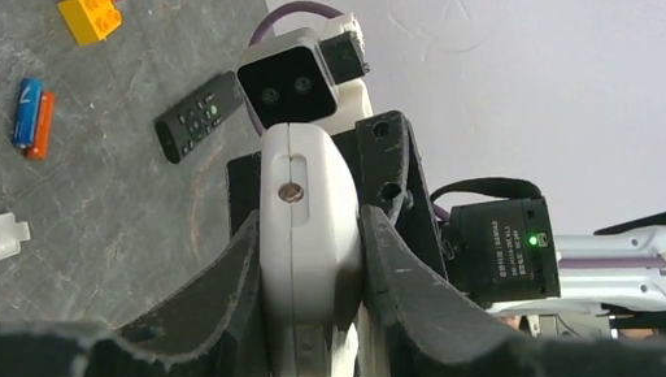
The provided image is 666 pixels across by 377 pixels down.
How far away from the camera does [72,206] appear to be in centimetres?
36.7

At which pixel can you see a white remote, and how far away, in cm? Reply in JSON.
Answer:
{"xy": [307, 164], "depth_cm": 11.8}

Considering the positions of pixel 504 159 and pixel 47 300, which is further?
pixel 504 159

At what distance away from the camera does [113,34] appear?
1.387 feet

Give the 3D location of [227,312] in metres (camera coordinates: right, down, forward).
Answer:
(-0.015, 0.018, 0.082)

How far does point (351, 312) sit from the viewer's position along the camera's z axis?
11.6 centimetres

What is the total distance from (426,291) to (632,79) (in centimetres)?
74.9

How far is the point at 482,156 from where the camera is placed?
80.9 centimetres

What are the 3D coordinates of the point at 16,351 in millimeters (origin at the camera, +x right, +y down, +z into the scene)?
(-19, 10, 34)

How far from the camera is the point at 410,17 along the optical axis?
737 mm

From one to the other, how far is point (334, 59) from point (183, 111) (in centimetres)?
25.0

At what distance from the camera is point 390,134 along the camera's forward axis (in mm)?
238

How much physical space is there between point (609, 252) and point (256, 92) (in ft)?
0.995

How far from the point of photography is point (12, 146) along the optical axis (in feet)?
1.068

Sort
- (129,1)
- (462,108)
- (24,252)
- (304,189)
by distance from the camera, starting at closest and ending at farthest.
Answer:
(304,189) → (24,252) → (129,1) → (462,108)

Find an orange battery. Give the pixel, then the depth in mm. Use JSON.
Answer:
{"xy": [42, 125], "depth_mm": 337}

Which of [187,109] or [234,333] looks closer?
[234,333]

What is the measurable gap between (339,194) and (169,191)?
0.382m

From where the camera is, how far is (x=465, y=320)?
7.7cm

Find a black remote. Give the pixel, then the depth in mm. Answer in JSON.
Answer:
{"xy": [199, 115], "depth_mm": 508}
